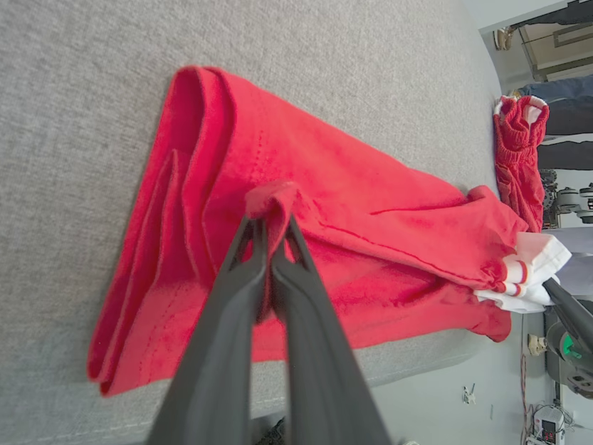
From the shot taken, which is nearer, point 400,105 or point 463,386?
point 400,105

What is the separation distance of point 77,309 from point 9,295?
19mm

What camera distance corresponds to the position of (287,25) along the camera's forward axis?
0.480 ft

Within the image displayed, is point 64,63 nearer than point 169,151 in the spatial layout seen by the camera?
Yes

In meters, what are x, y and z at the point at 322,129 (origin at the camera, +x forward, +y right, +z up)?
(0.154, 0.011, 0.041)

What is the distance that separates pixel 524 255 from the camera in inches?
12.07

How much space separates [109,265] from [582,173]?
8.531 ft

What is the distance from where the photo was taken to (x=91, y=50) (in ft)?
0.29

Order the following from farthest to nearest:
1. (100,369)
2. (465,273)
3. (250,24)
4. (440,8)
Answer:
(440,8)
(465,273)
(250,24)
(100,369)

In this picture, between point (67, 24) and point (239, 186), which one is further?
point (239, 186)

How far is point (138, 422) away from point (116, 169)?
0.11 meters

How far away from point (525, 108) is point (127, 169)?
0.52 metres

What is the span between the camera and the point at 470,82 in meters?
0.37

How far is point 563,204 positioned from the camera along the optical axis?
2.08 metres

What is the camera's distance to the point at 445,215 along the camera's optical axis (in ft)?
0.85

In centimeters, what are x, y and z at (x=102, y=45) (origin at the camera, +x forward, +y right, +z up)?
(9.1, -5.6, 5.1)

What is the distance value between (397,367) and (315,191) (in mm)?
215

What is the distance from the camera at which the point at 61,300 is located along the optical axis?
9.7cm

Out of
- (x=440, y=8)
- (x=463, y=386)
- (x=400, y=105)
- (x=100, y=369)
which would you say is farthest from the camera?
(x=463, y=386)

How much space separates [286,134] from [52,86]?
0.256 ft

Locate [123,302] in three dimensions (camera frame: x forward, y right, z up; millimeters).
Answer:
(106, -55, -26)

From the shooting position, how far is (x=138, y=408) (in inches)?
5.27

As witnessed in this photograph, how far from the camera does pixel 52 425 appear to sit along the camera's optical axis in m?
0.11
